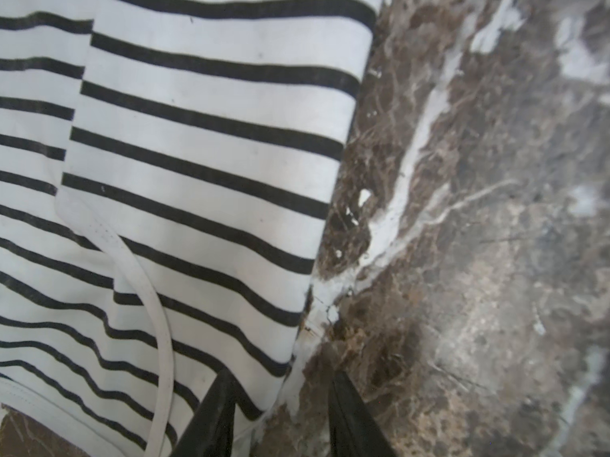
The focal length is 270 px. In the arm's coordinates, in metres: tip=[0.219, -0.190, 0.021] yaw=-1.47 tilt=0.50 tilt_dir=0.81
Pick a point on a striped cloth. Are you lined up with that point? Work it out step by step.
Striped cloth: at (123, 131)
Spot straight below the gripper: (287, 373)
Gap right in the picture ≈ -0.071 m
Gap up in the picture ≈ 0.090 m
Picture right, in the arm's axes = (cos(yaw), sin(yaw)) = (cos(-1.47), sin(-1.47)) = (0.101, -0.995)
Picture up, in the arm's axes = (-sin(yaw), cos(yaw)) = (0.995, 0.101)
Move = gap right × picture right + gap up × picture up = -0.071 × (0.101, -0.995) + 0.090 × (0.995, 0.101) = (0.082, 0.080) m
Target = tip + move = (0.219, -0.190) + (0.082, 0.080) = (0.301, -0.110) m
Length of the move = √(0.082² + 0.080²) = 0.115 m
Lined up (within 0.02 m)? 0.115 ≥ 0.02, so no
